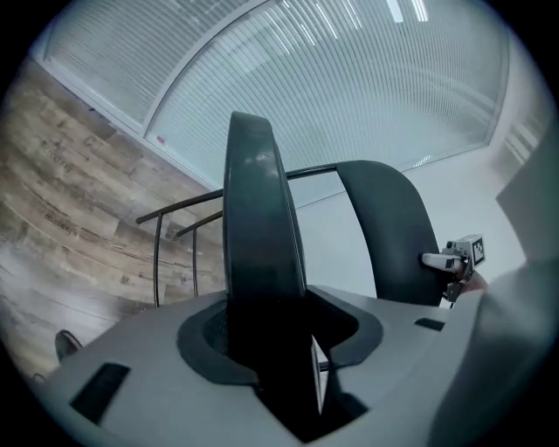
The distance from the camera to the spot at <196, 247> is 70.5 centimeters.
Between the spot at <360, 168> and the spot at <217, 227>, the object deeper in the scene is the spot at <217, 227>.
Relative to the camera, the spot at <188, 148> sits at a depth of 63.8 centimeters.
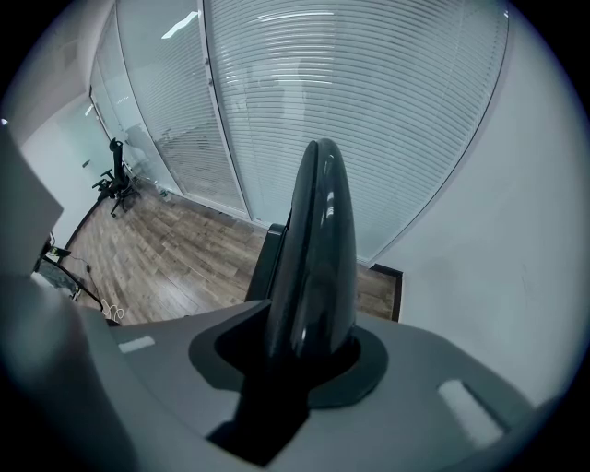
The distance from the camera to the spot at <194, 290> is 99.0 centimeters.
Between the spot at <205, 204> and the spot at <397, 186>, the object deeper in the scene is the spot at <205, 204>.
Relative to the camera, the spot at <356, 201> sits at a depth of 78.2 centimeters.
